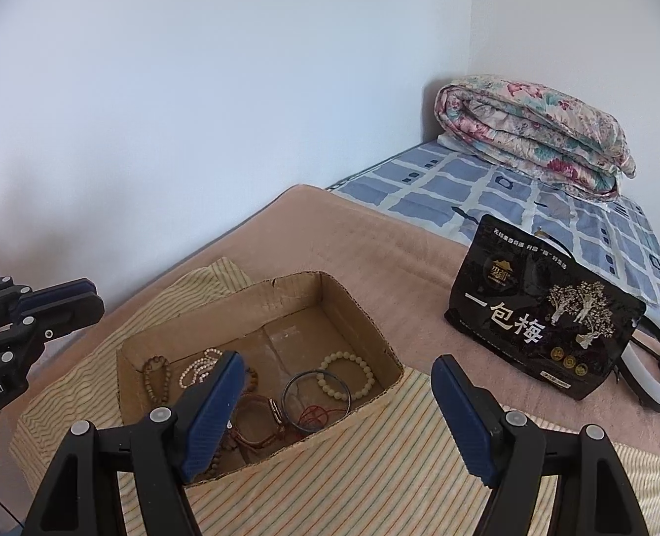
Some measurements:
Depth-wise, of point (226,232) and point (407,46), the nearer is point (226,232).
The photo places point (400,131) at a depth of 886 millimetres.
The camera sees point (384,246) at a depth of 498 millimetres.
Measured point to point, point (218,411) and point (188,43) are 465 millimetres apart.
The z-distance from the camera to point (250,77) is 425 millimetres.
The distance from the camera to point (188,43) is 312 millimetres.
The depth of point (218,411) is 82 millimetres.
